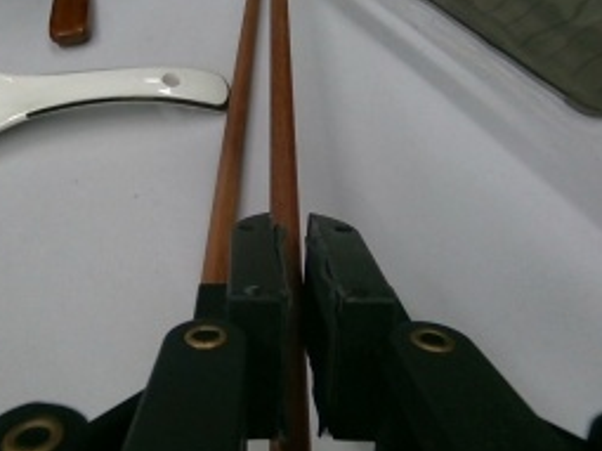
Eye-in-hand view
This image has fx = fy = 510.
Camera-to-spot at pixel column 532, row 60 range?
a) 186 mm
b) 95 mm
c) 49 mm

a) 186 mm

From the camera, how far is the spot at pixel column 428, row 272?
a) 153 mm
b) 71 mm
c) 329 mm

a) 153 mm

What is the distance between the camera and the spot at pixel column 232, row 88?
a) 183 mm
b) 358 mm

a) 183 mm

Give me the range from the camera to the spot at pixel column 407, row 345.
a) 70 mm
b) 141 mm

a) 70 mm

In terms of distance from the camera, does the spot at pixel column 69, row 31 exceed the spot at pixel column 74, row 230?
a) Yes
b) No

a) Yes

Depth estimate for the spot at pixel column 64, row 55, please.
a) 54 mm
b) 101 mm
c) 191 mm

c) 191 mm

